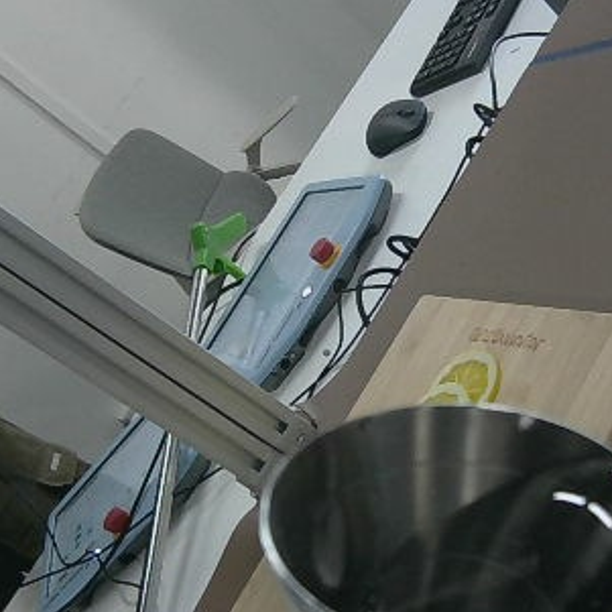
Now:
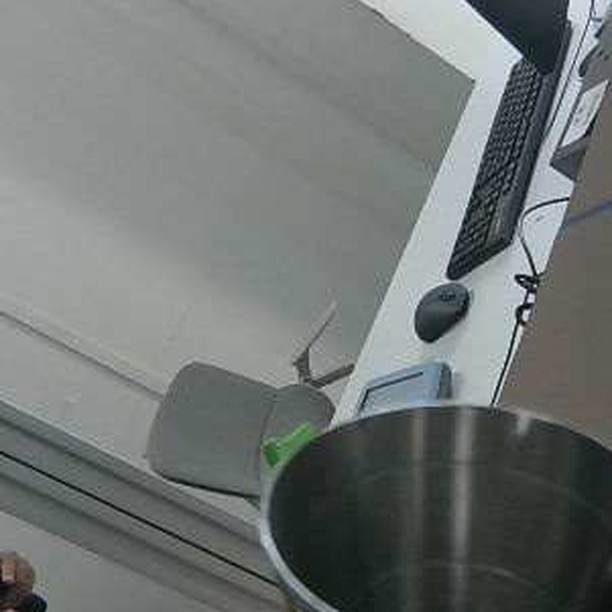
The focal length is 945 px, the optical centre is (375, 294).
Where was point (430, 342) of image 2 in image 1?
[378, 156]
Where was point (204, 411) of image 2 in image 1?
[143, 181]
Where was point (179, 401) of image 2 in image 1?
[121, 165]
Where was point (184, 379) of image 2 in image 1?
[128, 144]
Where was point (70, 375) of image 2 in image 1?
[11, 117]
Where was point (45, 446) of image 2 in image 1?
out of view
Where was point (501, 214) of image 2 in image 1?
[479, 37]
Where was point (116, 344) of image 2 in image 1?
[64, 95]
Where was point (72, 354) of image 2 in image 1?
[16, 96]
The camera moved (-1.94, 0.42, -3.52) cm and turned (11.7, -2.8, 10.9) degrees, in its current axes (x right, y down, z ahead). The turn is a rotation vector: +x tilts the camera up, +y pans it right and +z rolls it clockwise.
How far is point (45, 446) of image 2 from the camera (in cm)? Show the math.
Match in image 1: out of view, so can't triangulate
Estimated depth ≈ 61.6 cm
